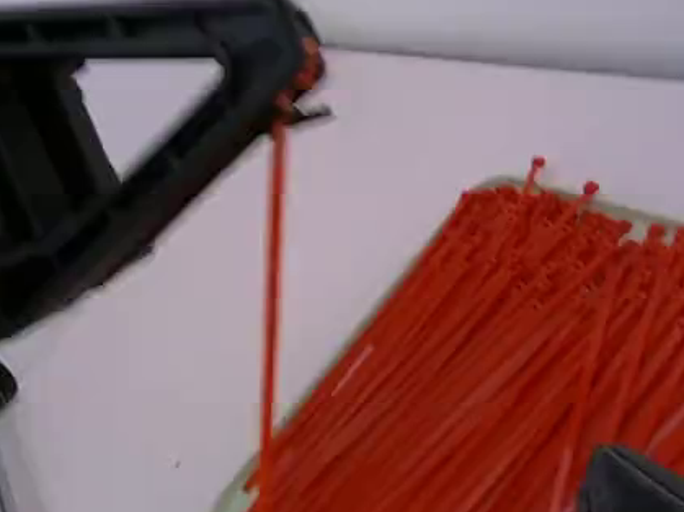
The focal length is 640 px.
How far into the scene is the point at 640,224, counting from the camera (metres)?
0.462 m

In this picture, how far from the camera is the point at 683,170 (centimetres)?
47.4 cm

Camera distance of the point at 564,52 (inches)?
24.2 in

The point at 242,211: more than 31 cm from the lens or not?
yes

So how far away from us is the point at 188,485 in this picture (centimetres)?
52.9 cm

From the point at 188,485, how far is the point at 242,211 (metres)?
0.324 m

